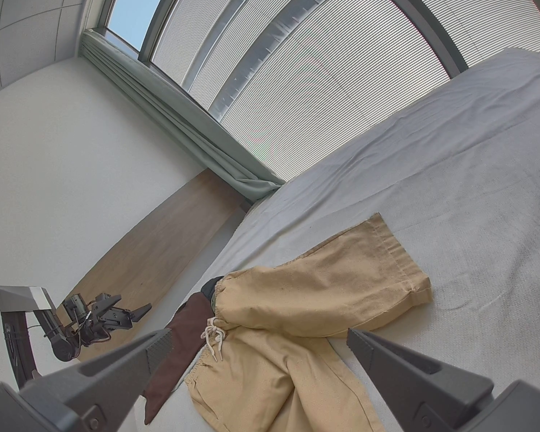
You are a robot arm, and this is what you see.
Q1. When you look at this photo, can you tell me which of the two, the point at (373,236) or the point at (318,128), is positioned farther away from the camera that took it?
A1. the point at (318,128)

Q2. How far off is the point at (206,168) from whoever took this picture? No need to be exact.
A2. 1423 mm

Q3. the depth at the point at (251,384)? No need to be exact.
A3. 208 mm

